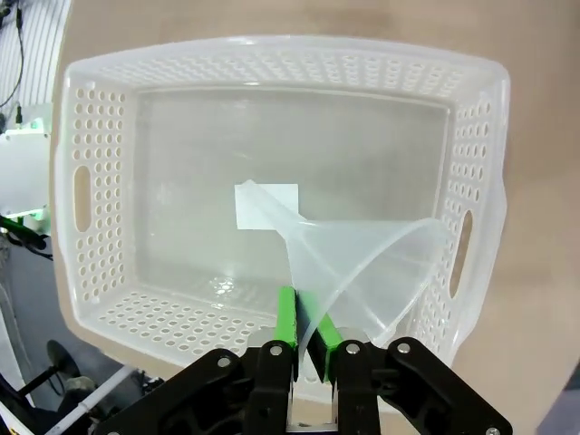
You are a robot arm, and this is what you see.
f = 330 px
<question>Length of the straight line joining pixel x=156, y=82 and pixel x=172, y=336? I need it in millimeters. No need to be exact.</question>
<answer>206 mm</answer>
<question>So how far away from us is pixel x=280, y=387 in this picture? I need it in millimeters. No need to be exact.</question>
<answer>82 mm</answer>
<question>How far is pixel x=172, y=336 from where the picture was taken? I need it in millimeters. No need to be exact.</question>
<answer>235 mm</answer>
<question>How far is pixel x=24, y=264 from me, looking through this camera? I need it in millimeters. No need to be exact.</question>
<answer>1625 mm</answer>
